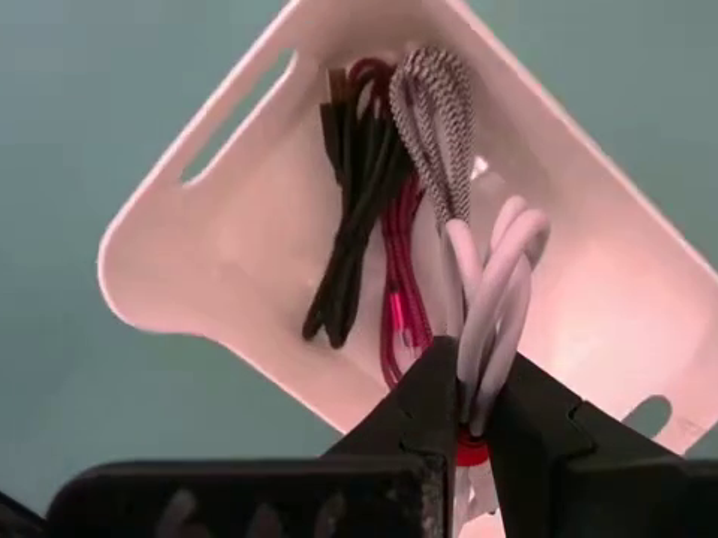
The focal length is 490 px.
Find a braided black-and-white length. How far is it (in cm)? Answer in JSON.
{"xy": [437, 111], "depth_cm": 18.3}
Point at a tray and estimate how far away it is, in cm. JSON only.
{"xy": [199, 256], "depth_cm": 21.9}
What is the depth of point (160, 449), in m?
0.25
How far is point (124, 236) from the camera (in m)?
0.17
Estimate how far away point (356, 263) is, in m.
0.22
